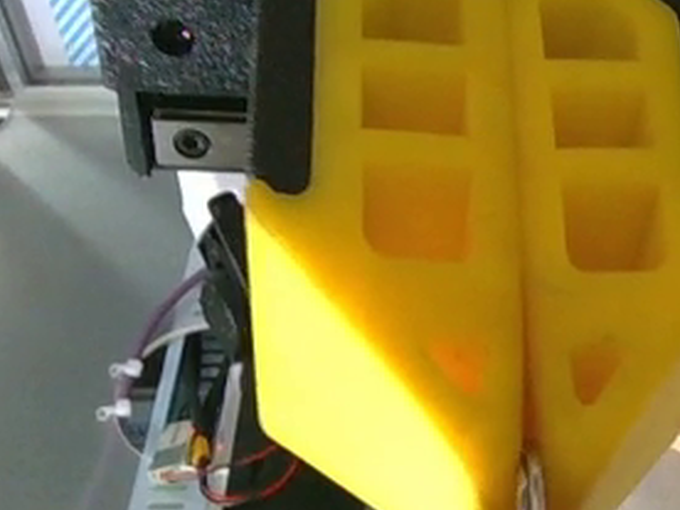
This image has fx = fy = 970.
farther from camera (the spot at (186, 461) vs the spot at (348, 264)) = the spot at (186, 461)
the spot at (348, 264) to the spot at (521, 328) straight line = 1.6 cm
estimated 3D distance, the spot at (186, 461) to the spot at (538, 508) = 45.0 cm
